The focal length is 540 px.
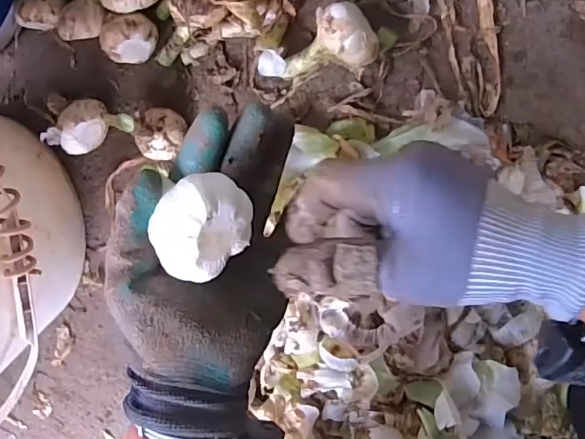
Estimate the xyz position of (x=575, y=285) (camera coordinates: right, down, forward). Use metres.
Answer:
(0.130, 0.029, 0.224)

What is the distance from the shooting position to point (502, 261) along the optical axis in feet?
0.75

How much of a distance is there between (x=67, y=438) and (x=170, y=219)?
20.88 inches

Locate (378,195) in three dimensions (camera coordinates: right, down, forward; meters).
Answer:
(0.039, -0.011, 0.241)

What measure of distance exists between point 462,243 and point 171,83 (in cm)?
34.9

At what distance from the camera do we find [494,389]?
1.326ft

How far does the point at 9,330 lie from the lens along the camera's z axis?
15.97 inches

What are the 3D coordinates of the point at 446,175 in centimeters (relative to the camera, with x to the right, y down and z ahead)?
(6.8, -2.0, 23.3)

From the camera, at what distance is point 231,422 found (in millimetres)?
288

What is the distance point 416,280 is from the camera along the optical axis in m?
0.23

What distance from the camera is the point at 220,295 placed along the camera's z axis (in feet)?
0.92

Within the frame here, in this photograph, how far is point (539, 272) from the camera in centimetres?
22.8

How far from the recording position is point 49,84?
19.66 inches

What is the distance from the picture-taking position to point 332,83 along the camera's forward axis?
469mm
